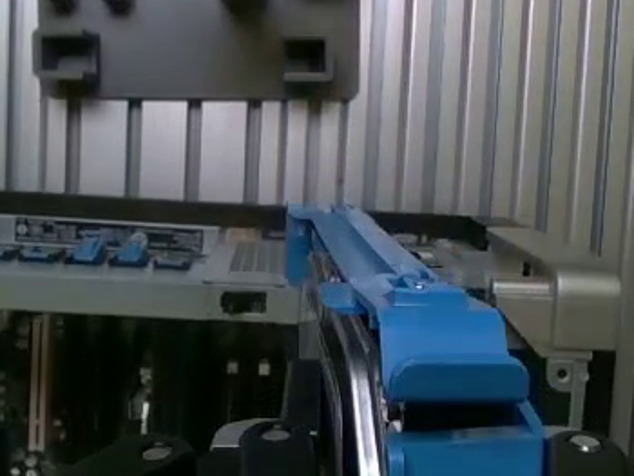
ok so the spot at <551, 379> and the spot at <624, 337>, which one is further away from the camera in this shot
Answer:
The spot at <624, 337>
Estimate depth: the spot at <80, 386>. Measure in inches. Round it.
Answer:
18 in
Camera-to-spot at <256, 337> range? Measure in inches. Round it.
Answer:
18 in
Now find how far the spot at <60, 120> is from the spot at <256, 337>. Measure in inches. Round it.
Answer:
8 in
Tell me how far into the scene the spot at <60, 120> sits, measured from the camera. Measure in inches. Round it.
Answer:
18 in
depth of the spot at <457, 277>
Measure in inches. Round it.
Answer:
13 in
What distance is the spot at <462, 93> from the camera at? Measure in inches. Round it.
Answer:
19 in
